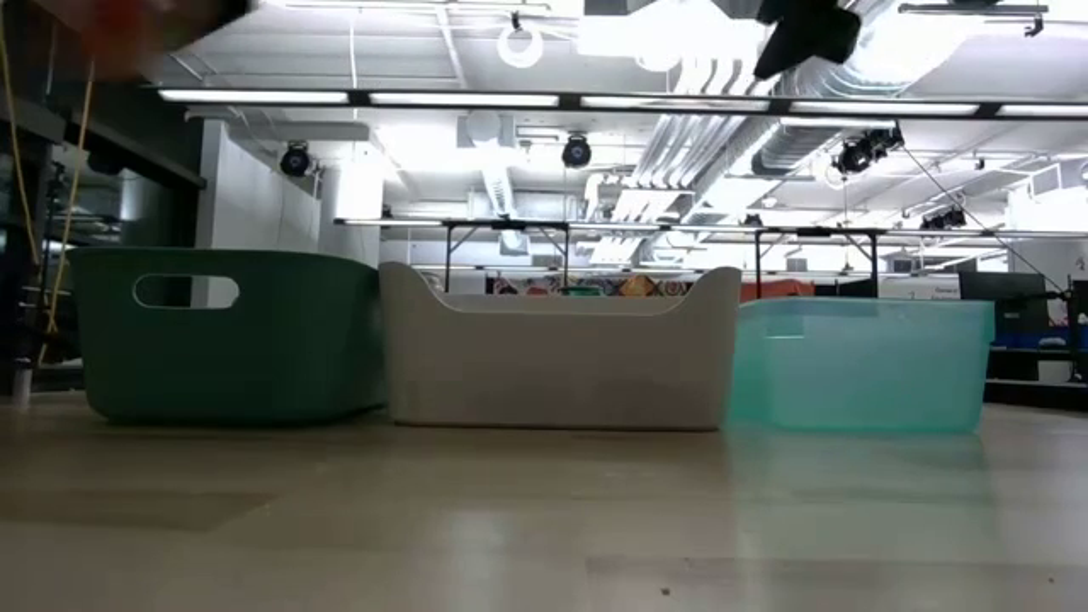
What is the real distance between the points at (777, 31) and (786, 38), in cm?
0.9
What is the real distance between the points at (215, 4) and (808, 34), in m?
0.372
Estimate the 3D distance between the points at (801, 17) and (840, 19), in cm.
2.5
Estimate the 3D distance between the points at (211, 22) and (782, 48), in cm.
35.7
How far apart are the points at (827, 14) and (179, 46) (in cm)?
40.9
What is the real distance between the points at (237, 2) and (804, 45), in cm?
35.7
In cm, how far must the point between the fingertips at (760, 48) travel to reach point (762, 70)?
2.4
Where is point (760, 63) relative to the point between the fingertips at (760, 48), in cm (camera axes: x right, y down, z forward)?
0.9, 0.0, 2.3
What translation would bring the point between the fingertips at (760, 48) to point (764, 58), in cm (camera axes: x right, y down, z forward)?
1.1, -0.4, 2.3
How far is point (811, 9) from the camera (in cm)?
39.5
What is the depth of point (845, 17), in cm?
38.6
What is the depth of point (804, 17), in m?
0.393
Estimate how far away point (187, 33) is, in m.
0.290
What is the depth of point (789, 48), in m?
0.387
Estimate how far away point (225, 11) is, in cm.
29.3
